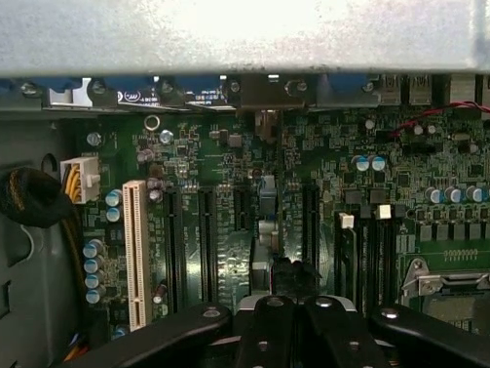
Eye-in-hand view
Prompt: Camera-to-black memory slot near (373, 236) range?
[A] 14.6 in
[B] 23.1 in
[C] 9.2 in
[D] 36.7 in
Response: [C] 9.2 in

